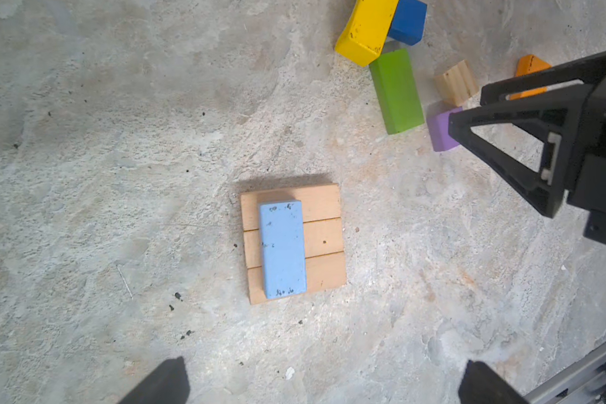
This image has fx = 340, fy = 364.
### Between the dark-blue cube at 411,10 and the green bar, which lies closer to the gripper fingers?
The green bar

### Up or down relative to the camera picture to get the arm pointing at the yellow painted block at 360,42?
Up

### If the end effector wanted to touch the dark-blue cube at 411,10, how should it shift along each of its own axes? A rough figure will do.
7 cm to the right, 8 cm up, 24 cm forward

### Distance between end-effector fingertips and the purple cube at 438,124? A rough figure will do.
24 cm

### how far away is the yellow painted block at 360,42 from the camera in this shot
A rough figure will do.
25 cm

